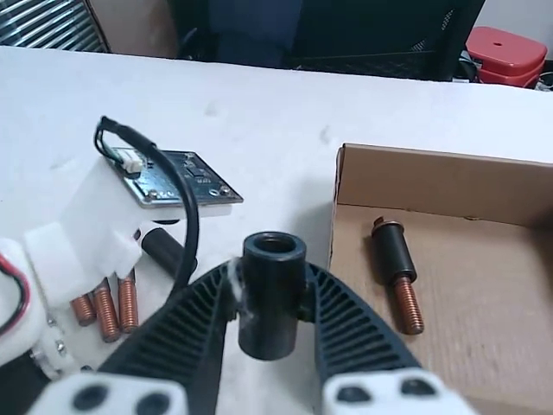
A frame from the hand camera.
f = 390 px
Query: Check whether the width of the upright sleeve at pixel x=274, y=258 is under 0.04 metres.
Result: yes
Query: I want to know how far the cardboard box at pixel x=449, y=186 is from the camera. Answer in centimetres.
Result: about 30.3 centimetres
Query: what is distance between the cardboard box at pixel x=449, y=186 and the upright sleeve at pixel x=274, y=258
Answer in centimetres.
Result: about 23.4 centimetres
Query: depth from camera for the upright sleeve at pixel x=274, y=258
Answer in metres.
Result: about 0.112 metres
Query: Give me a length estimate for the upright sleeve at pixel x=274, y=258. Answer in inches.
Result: about 1.6 inches
